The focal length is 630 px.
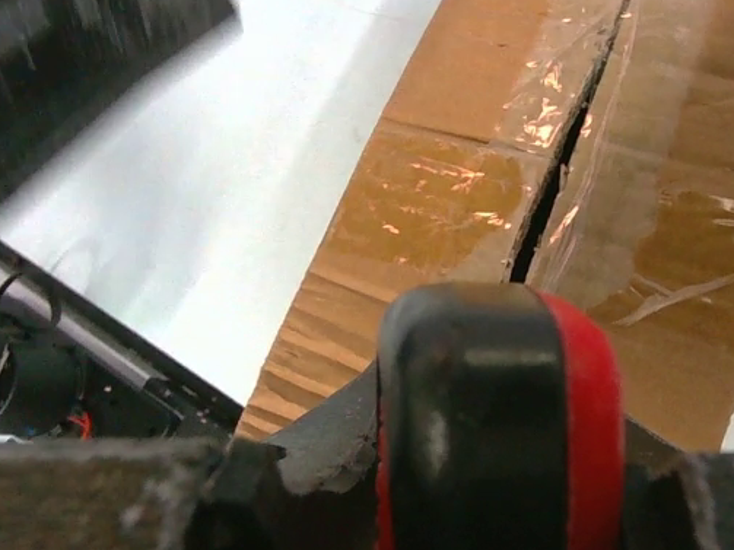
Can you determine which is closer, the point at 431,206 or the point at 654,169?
the point at 654,169

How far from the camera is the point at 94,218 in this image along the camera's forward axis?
21.73 inches

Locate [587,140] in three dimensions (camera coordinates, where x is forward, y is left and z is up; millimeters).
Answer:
(195, -71, 44)

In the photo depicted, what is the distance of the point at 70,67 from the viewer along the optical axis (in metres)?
0.134

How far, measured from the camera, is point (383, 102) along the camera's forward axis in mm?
477

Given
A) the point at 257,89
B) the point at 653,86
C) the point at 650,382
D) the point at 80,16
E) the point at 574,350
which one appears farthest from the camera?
the point at 257,89

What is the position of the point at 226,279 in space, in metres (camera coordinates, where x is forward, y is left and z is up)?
(0.484, 0.100, -0.003)

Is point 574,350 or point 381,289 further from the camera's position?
point 381,289

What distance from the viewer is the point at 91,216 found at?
1.816 feet

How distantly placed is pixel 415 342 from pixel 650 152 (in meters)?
0.152

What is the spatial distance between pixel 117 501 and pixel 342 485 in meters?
0.033

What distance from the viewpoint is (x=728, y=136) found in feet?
0.576

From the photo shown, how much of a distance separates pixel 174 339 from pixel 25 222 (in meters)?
0.195

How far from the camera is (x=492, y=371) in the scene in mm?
61

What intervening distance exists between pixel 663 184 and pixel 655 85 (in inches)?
1.38

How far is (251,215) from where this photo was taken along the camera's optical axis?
493mm

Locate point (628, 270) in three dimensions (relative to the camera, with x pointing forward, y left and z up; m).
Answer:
(0.177, -0.078, 0.001)

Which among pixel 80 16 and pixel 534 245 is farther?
pixel 534 245

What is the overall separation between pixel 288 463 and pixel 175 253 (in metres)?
0.455

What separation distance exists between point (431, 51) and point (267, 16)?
363mm

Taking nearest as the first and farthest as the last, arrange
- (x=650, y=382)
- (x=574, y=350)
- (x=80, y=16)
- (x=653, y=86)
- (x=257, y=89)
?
(x=574, y=350) < (x=80, y=16) < (x=650, y=382) < (x=653, y=86) < (x=257, y=89)

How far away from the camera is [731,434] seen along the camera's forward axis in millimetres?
325

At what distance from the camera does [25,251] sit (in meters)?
0.570
